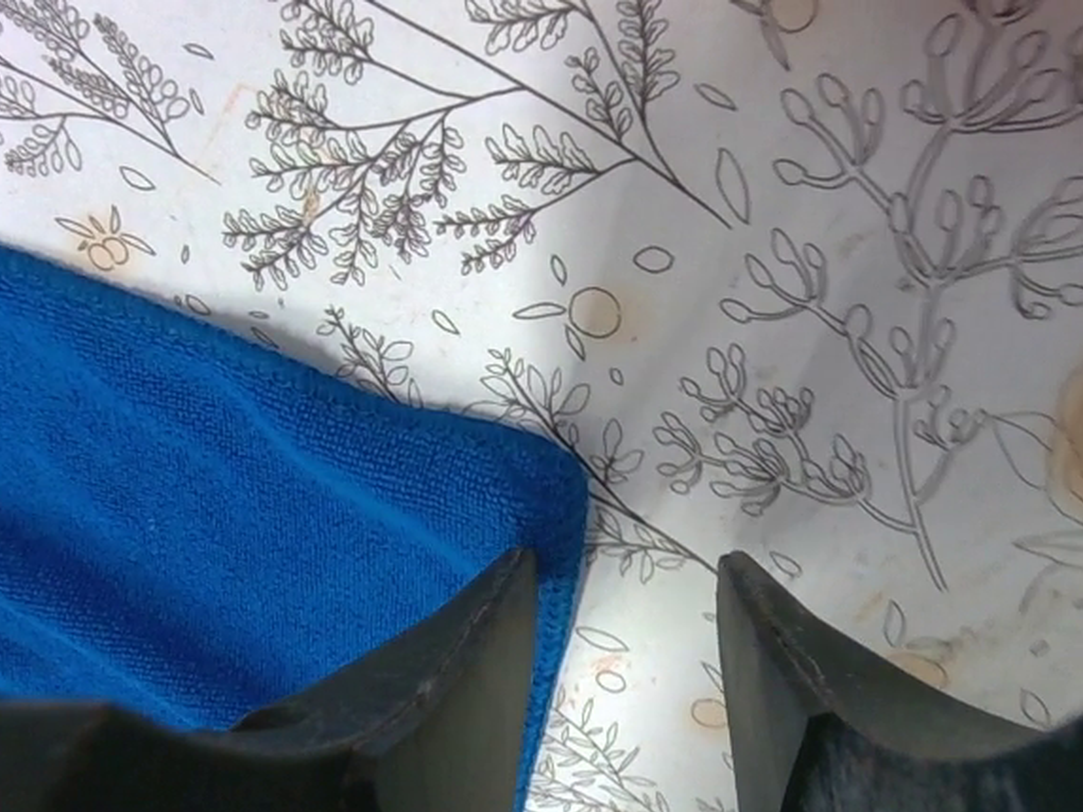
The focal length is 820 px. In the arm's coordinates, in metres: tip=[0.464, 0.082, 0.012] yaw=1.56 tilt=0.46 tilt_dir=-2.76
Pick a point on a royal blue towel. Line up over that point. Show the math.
Royal blue towel: at (146, 524)
Spot straight below the gripper: (635, 529)
Offset right in the picture ≈ -0.110 m
Offset up in the picture ≈ -0.010 m
Picture right, in the arm's axes = (cos(yaw), sin(yaw)) = (cos(1.56), sin(1.56)) = (0.011, 1.000)
Picture up, in the arm's axes = (-sin(yaw), cos(yaw)) = (-1.000, 0.011)
Move = offset right × picture right + offset up × picture up = -0.110 × (0.011, 1.000) + (-0.010) × (-1.000, 0.011) = (0.009, -0.110) m
New position = tip + move = (0.464, 0.082) + (0.009, -0.110) = (0.473, -0.028) m
Length of the move = √(0.009² + (-0.110)²) = 0.110 m
Lined up before moving (within 0.02 m)? 0.110 ≥ 0.02, so no
